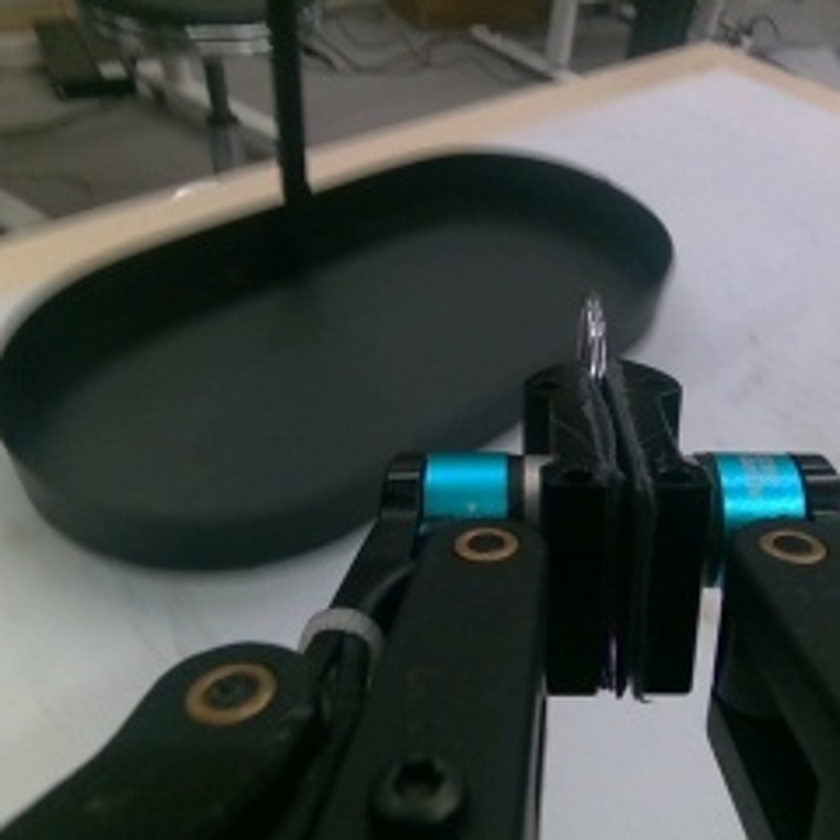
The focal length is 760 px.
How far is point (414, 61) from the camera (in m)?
2.29
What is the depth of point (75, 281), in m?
0.28
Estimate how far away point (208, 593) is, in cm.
23.1
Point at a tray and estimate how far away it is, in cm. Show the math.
Location: (222, 390)
Edges: (20, 468), (671, 251)
Apparent size = sqrt((671 - 20)**2 + (468 - 251)**2) = 686 px
Real size ~ 28.4 cm
Depth = focal length * real size / apparent size = 760 * 28.4 / 686 = 31.5 cm
